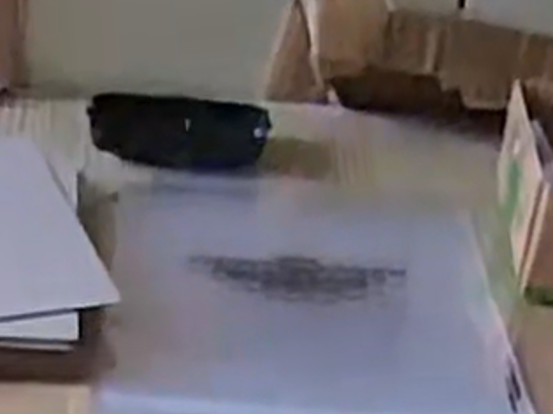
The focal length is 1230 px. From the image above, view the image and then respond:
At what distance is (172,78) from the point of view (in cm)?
82.4

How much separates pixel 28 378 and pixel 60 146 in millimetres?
221

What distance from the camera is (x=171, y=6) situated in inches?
32.01

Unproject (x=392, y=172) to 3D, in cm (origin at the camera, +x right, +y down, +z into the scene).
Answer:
(7.0, -2.1, 77.5)

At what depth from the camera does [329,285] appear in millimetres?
679

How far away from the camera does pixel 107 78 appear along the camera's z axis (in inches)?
32.09

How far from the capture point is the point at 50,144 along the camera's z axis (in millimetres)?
758

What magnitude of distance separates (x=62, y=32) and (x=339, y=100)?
19.1cm

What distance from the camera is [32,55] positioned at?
0.819m

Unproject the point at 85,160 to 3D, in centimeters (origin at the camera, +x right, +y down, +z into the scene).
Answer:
(-11.6, -2.8, 74.4)

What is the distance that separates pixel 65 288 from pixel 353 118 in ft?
0.942

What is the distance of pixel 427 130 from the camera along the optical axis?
82.4 cm

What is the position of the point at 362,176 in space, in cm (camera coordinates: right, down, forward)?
(5.2, -1.9, 77.0)

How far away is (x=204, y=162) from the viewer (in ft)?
2.469

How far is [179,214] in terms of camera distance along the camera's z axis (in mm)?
715

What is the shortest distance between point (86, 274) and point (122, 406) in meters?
0.079

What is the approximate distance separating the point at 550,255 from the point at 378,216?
0.357ft

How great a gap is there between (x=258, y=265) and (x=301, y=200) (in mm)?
73
